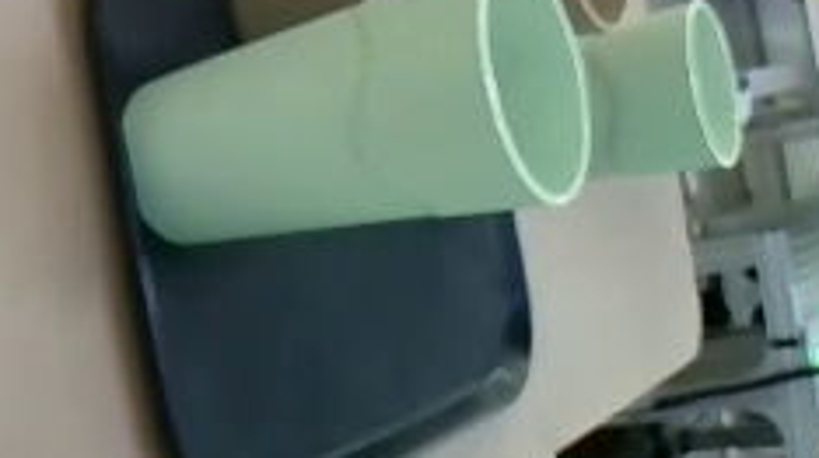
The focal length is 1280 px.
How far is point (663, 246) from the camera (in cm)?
104.7
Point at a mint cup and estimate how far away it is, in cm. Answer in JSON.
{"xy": [666, 85], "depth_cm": 60.2}
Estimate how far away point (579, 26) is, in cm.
48.7
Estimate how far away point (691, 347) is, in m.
1.073
